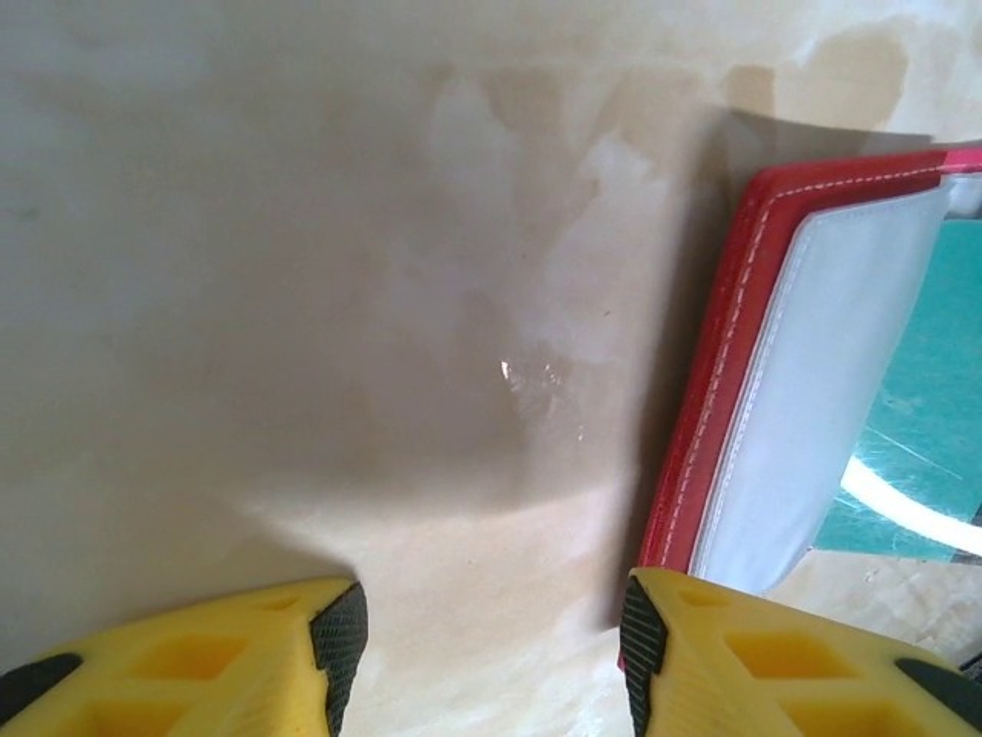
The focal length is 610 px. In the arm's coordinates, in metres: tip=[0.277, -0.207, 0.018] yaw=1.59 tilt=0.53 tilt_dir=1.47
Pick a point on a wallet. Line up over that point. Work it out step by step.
Wallet: at (826, 252)
Spot straight below the gripper: (463, 562)
Error right in the image ≈ 0.060 m
Error up in the image ≈ 0.046 m
Image right, in the arm's axes = (cos(yaw), sin(yaw)) = (cos(1.59), sin(1.59)) = (-0.019, 1.000)
Image up, in the arm's axes = (-sin(yaw), cos(yaw)) = (-1.000, -0.019)
Move = error right · image right + error up · image up = 0.060 · (-0.019, 1.000) + 0.046 · (-1.000, -0.019) = (-0.047, 0.059) m
Target = tip + move = (0.277, -0.207) + (-0.047, 0.059) = (0.230, -0.148) m
Distance to move = √((-0.047)² + 0.059²) = 0.075 m
Lined up to begin with (within 0.02 m)? 0.075 ≥ 0.02, so no
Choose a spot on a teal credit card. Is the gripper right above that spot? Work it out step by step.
Teal credit card: at (909, 499)
Spot straight below the gripper: (463, 562)
Error right in the image ≈ 0.113 m
Error up in the image ≈ -0.022 m, after correcting for the viewing angle (in raw pixels, the point is above the landing spot)
Image right, in the arm's axes = (cos(yaw), sin(yaw)) = (cos(1.59), sin(1.59)) = (-0.019, 1.000)
Image up, in the arm's axes = (-sin(yaw), cos(yaw)) = (-1.000, -0.019)
Move = error right · image right + error up · image up = 0.113 · (-0.019, 1.000) + (-0.022) · (-1.000, -0.019) = (0.020, 0.113) m
Target = tip + move = (0.277, -0.207) + (0.020, 0.113) = (0.297, -0.094) m
Distance to move = √(0.020² + 0.113²) = 0.115 m
Lined up (within 0.02 m)? 0.115 ≥ 0.02, so no
